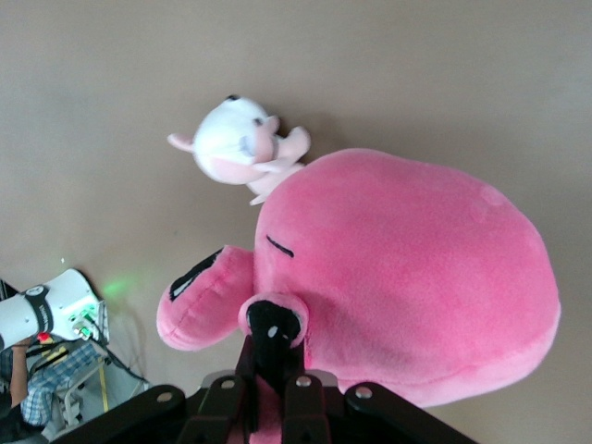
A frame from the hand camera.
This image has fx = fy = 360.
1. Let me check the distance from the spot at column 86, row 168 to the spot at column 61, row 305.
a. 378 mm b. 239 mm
a
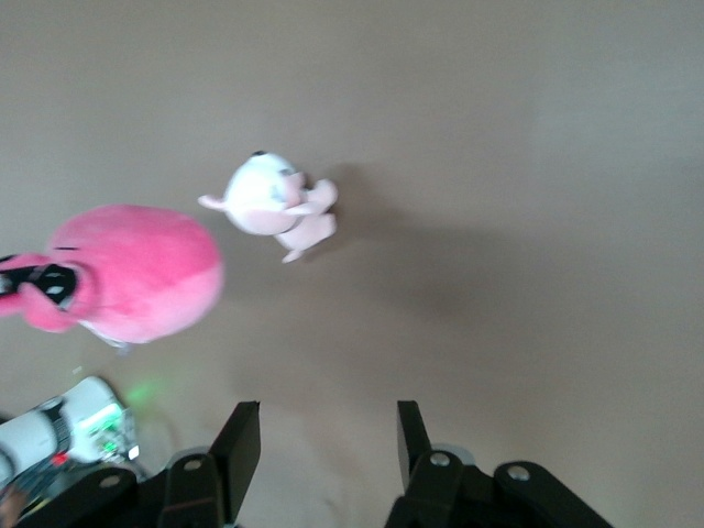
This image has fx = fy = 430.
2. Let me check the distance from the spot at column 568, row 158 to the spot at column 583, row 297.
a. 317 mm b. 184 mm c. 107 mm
b
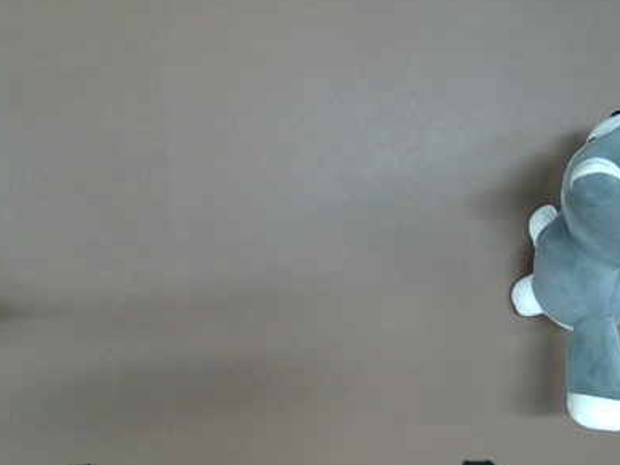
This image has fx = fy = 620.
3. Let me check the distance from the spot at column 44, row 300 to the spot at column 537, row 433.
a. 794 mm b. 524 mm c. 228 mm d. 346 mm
b
